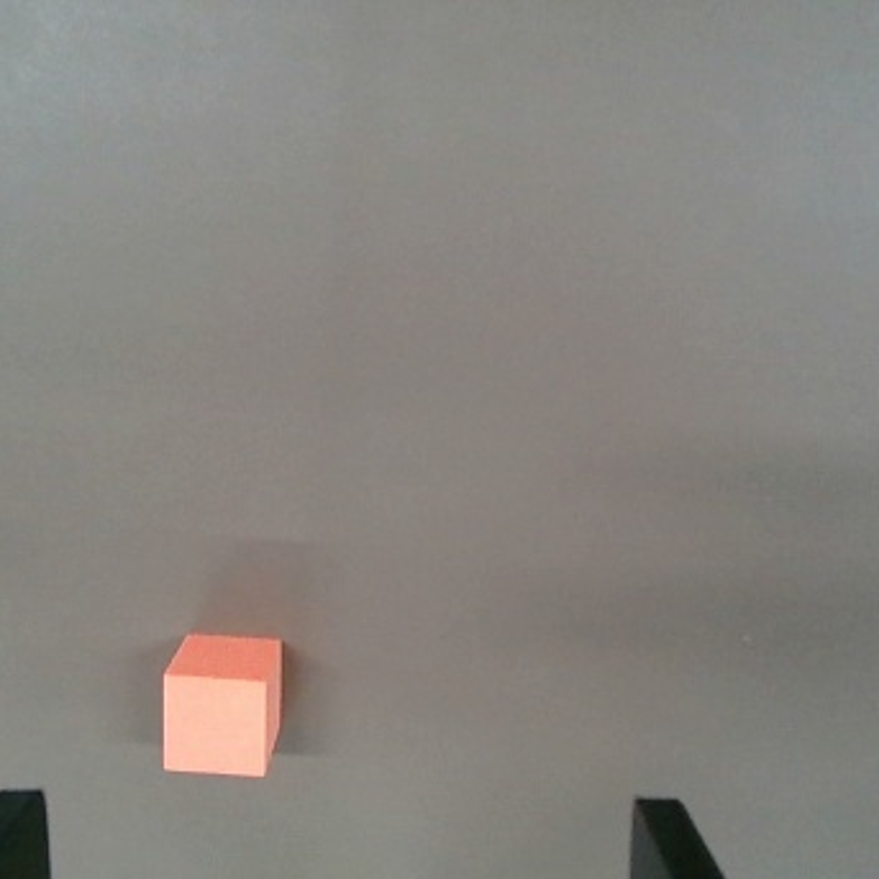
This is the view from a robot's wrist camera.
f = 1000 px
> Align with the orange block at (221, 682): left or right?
left
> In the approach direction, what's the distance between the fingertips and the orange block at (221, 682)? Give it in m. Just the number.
0.402
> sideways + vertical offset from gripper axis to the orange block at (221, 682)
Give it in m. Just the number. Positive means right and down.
(-0.097, 0.120)
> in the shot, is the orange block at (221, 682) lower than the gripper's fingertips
no
